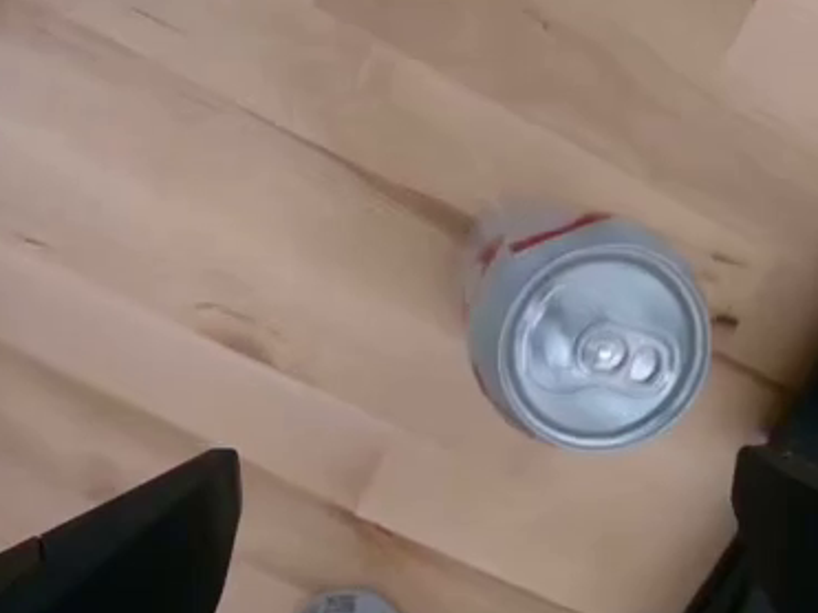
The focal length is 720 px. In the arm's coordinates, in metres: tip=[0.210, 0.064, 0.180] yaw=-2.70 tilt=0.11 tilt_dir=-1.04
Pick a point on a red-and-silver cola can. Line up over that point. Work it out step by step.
Red-and-silver cola can: pixel (583, 300)
Where the gripper would land: (473, 344)
Offset right in the image ≈ 0.026 m
Offset up in the image ≈ 0.013 m
Image right, in the arm's axes = (cos(yaw), sin(yaw)) = (cos(-2.70), sin(-2.70)) = (-0.904, -0.427)
Image up, in the arm's axes = (-sin(yaw), cos(yaw)) = (0.427, -0.904)
Move = offset right × image right + offset up × image up = 0.026 × (-0.904, -0.427) + 0.013 × (0.427, -0.904) = (-0.018, -0.023) m
Target = tip + move = (0.210, 0.064) + (-0.018, -0.023) = (0.192, 0.041) m
Length of the move = √((-0.018)² + (-0.023)²) = 0.029 m
Lined up before the move (within 0.02 m)? 0.029 ≥ 0.02, so no
